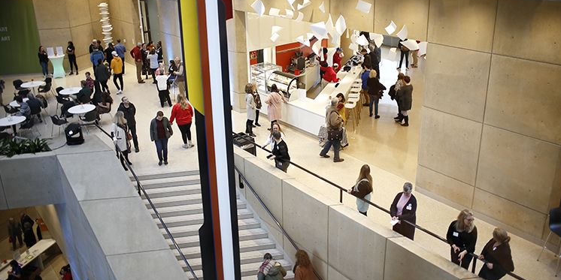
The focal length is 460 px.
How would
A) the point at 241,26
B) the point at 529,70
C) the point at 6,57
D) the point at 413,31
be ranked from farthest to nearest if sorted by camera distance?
the point at 6,57 > the point at 241,26 > the point at 413,31 > the point at 529,70

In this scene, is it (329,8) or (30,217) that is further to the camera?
(30,217)

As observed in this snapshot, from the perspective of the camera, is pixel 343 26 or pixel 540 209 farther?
pixel 343 26

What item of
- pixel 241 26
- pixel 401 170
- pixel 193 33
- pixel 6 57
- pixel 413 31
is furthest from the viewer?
pixel 6 57

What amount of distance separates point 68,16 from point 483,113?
1701cm

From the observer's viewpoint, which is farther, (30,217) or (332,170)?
(30,217)

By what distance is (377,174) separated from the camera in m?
10.2

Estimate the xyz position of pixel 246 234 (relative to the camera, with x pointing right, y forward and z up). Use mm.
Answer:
(-735, 9845, -2038)

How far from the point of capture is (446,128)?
864 centimetres

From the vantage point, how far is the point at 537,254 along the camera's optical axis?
730 centimetres

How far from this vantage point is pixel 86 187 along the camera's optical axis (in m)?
9.99

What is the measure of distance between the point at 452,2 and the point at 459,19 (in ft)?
1.03

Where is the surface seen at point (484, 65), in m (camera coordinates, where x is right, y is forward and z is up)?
(3.44, 7.69, 1.26)

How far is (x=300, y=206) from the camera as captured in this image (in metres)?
8.70

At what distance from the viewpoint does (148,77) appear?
18.4 m

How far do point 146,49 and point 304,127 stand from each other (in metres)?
7.97

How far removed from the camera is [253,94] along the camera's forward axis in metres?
12.5

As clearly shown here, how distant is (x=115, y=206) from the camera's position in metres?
9.57

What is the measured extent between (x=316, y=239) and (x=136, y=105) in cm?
863

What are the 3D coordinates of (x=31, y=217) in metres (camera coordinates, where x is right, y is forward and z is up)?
(-10.82, 19.91, -3.36)

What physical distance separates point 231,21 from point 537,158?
9.49m

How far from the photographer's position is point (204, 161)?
1.69 m

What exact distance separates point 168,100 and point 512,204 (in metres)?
10.4
